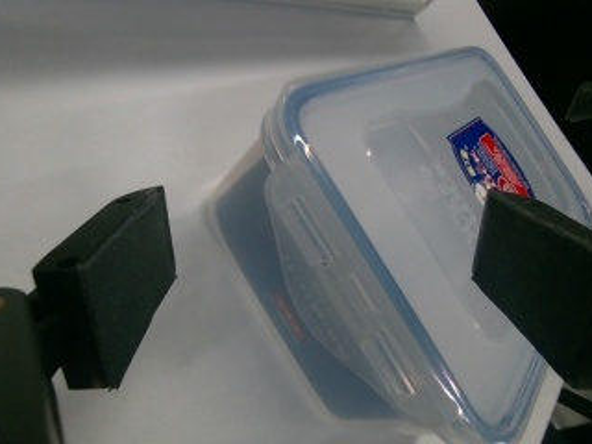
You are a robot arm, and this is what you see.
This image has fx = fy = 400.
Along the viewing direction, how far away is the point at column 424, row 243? Measured from the camera, the point at column 424, row 243 is 122 millimetres away.
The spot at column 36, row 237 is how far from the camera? The distance between the camera and the spot at column 36, row 237 comes out to 124 millimetres.
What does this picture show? A clear plastic food container with a blue-edged lid sits on a white surface, with the dark jaws of a gripper on either side of the view.
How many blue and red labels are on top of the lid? There is one blue and red label on top of the lid.
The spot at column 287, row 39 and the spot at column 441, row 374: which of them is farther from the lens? Between the spot at column 287, row 39 and the spot at column 441, row 374, the one lying at greater depth is the spot at column 287, row 39.
